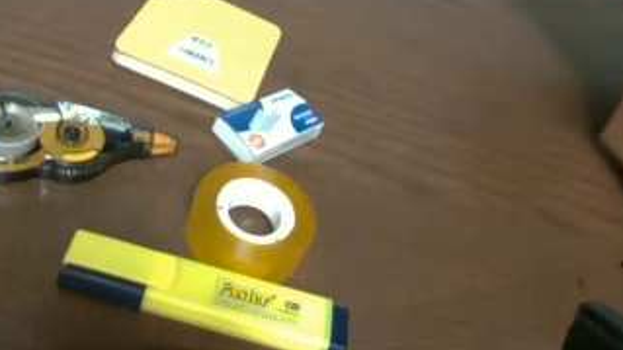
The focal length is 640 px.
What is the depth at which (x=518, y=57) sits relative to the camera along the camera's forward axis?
0.492 metres

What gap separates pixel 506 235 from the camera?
35.3 cm

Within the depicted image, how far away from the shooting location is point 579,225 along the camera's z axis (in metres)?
0.379

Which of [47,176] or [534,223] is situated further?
[534,223]

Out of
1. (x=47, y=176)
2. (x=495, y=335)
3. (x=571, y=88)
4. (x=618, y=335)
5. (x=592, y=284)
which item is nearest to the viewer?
(x=618, y=335)

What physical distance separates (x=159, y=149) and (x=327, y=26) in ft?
0.592

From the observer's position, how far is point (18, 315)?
233 millimetres

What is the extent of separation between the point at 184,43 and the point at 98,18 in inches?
2.23

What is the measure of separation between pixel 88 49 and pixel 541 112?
305mm

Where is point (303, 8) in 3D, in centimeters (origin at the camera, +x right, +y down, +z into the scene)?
(-0.6, -11.6, 43.6)

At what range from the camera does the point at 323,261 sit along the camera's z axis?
0.980ft

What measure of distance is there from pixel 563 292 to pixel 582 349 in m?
0.262

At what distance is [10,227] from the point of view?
0.254 m

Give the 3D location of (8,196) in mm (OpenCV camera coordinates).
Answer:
(-129, 9, 262)

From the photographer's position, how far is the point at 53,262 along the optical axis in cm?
25.1

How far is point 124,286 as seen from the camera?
24.1cm

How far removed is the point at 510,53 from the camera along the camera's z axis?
0.492 m

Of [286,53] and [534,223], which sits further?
[286,53]

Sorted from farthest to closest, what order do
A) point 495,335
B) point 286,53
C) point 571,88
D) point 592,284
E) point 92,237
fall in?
point 571,88 → point 286,53 → point 592,284 → point 495,335 → point 92,237

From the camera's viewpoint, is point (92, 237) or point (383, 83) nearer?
point (92, 237)

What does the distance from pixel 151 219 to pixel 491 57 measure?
305mm

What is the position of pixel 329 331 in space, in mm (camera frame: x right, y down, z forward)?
(6, 61, 260)

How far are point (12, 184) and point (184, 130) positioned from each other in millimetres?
89
